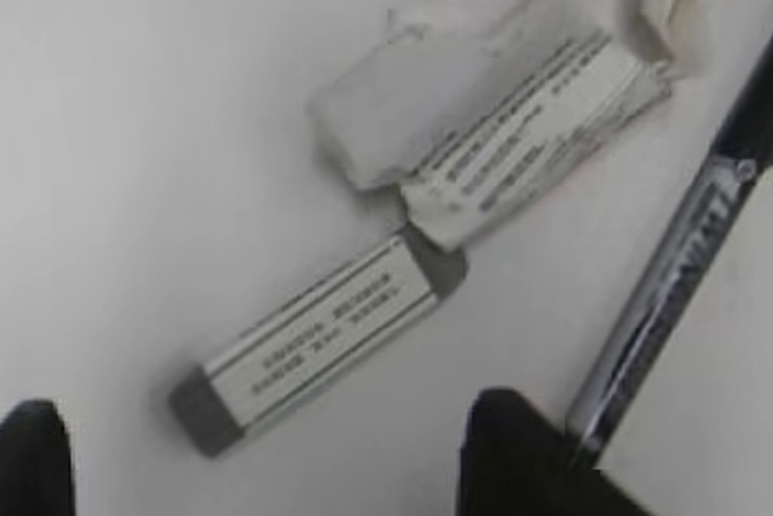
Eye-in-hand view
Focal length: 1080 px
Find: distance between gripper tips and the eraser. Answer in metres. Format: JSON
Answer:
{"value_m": 0.083}
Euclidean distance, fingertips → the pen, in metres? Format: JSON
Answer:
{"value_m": 0.136}
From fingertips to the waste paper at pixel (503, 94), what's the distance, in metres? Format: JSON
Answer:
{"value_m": 0.098}
